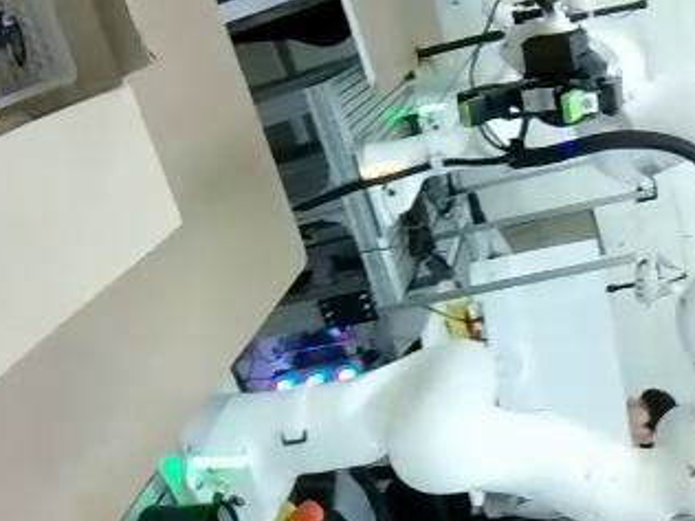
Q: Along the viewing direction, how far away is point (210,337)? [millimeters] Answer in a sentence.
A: The distance from the camera to point (210,337) is 875 millimetres.
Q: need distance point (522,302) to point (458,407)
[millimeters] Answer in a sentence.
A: The vector from point (522,302) to point (458,407) has a length of 1417 millimetres.
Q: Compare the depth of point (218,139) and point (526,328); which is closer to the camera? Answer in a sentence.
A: Of point (218,139) and point (526,328), nearest the camera position is point (218,139).
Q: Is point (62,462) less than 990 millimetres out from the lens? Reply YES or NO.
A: YES.
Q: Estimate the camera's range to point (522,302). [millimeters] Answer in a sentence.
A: The z-distance from the camera to point (522,302) is 2185 millimetres.
